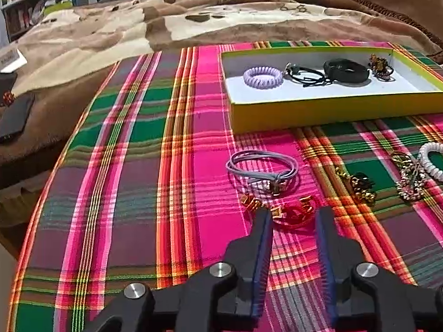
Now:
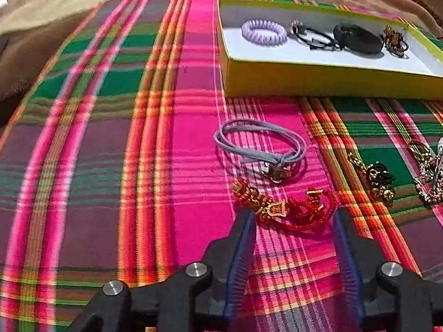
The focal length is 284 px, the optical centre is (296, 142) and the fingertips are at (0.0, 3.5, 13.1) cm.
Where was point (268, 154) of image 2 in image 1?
[268, 174]
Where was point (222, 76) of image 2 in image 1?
[230, 118]
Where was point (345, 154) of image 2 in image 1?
[333, 169]
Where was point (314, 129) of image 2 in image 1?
[306, 152]
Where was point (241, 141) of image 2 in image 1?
[248, 167]
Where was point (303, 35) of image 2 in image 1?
[296, 75]
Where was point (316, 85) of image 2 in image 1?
[309, 116]
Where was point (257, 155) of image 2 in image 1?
[259, 175]
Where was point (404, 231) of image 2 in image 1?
[385, 224]
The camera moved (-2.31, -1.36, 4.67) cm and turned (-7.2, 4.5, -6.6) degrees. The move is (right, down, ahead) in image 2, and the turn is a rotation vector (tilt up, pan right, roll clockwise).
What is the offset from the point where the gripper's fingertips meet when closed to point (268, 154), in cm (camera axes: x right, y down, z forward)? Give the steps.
Match in image 1: (268, 174)
Lens distortion: small
With the camera's turn undone = (268, 174) rotated by (7.2, -4.5, 6.6) degrees = (244, 134)
Shift in x = 244 - 268 = -24 px
Pixels from centre = 244 - 296 = -52 px
Depth = (focal length × move right - pixels from centre × move ahead) / shift = (284 × (-2.31) - (-52) × 4.67) / (-24) = (-656.04 - (-242.84)) / (-24) = -413.2 / (-24) = 17.2 cm
Right of the camera = (x - centre x) × depth / focal length = (268 - 296) × 17.2 / 284 = -1.7 cm
Down from the camera = (y - centre y) × depth / focal length = (154 - 142) × 17.2 / 284 = 0.7 cm
From the fingertips = (right, down, depth) - fingertips = (-1.7, 0.7, 17.2) - (0.0, 3.5, 13.1) = (-1.7, -2.8, 4.1) cm
If I closed now, would that point be between the fingertips? no
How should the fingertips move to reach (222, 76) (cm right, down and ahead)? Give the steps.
Match in image 1: (230, 118)
Lens distortion: too large to triangulate
Depth by eye ≈ 22.0 cm
Right of the camera ≈ -6.0 cm
Down from the camera ≈ -5.3 cm
From the fingertips = (right, down, depth) - fingertips = (-6.0, -5.3, 22.0) - (0.0, 3.5, 13.1) = (-6.0, -8.8, 8.9) cm
If I closed now, would that point be between the fingertips? no
